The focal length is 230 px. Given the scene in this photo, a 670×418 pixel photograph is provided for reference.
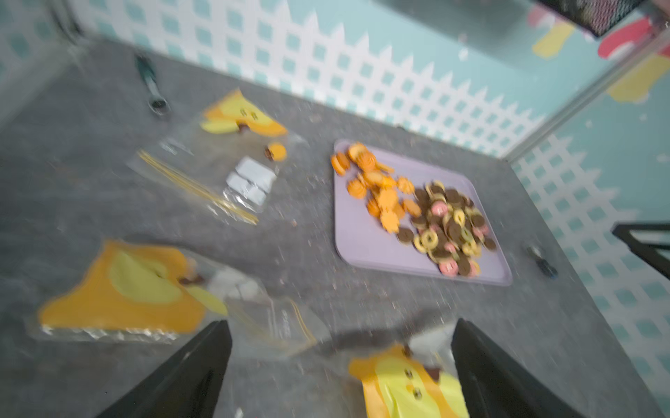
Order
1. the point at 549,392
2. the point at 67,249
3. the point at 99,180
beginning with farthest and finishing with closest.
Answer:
the point at 99,180, the point at 67,249, the point at 549,392

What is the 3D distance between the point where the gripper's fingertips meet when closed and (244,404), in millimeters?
227

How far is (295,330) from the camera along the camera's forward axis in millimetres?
294

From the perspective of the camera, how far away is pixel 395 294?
0.370 m

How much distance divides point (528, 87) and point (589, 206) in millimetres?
339

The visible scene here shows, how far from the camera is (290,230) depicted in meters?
0.366

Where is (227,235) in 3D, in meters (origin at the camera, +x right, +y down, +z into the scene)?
(-0.154, 0.043, 0.326)

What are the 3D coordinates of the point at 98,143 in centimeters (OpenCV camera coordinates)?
(-34.2, -8.0, 33.3)

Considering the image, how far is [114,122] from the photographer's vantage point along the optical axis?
0.360 meters

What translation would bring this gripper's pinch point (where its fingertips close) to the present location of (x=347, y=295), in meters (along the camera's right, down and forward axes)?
(0.014, 0.076, 0.247)

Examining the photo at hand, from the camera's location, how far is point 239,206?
0.356 m

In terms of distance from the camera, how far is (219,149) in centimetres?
40.0

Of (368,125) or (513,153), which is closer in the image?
(368,125)

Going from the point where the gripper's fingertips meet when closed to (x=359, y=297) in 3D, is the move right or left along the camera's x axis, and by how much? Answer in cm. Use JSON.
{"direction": "right", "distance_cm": 3.3}

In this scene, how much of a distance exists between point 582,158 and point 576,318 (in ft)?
1.360

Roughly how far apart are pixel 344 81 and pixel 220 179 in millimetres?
392

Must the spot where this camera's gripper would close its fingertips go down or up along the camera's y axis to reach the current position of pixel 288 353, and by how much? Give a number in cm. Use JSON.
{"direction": "down", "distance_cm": 11.7}

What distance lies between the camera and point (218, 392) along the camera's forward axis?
9.1cm

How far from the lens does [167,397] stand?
0.213ft

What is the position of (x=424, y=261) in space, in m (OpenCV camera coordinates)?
(0.157, 0.100, 0.427)

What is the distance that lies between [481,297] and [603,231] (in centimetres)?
44.1

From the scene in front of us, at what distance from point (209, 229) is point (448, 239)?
39.9 cm

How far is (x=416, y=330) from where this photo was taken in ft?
1.149

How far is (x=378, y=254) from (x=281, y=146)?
0.848 feet

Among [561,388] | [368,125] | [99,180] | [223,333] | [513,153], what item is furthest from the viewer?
[513,153]

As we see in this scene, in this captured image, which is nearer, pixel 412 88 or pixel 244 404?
pixel 244 404
